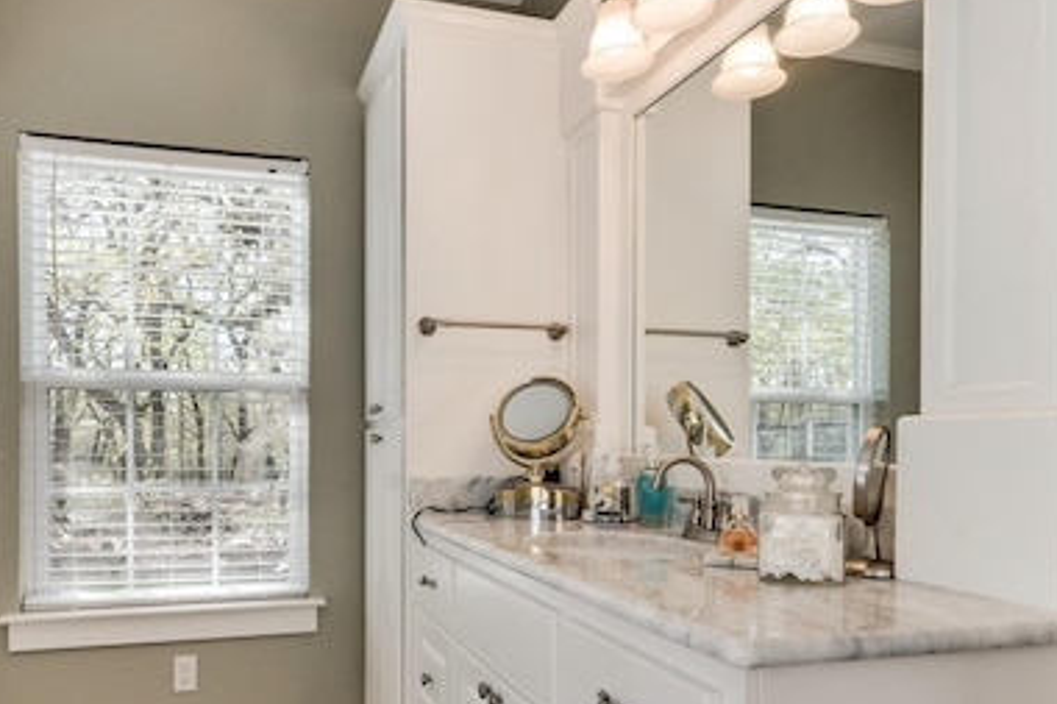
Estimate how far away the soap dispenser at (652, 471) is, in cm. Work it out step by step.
Opposite edges: (652, 425), (652, 525)
Physical span ~ 23.1 cm
Span in the image = 525 - 425 = 100 px
Focal length ~ 800 px
Depth = focal length * physical span / span in the image = 800 * 23.1 / 100 = 184.8 cm
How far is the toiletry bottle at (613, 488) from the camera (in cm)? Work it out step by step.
Opposite edges: (614, 454), (611, 522)
Physical span ~ 16.5 cm
Span in the image = sqrt((614 - 611)**2 + (522 - 454)**2) = 68 px
Depth = focal length * physical span / span in the image = 800 * 16.5 / 68 = 194.1 cm
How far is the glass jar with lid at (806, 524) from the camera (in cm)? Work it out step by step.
Opposite edges: (800, 465), (800, 583)
Physical span ~ 16.7 cm
Span in the image = 583 - 465 = 118 px
Depth = focal length * physical span / span in the image = 800 * 16.7 / 118 = 113.2 cm
